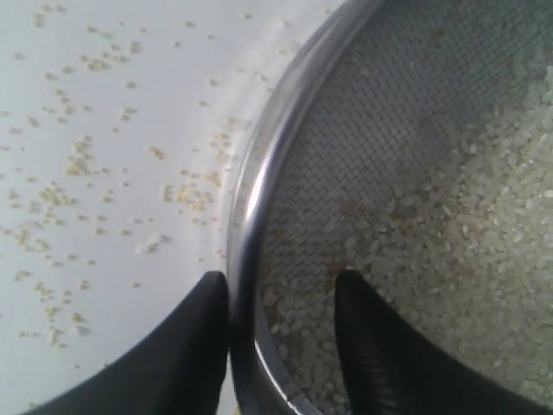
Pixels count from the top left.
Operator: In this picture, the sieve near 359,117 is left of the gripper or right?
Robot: right
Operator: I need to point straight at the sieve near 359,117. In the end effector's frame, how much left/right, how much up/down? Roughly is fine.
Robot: 0.03 m to the right, 0.04 m up
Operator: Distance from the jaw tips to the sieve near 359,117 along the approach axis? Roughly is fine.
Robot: about 0.04 m
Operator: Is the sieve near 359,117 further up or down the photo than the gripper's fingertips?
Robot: up
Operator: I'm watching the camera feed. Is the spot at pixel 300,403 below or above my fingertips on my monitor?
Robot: below
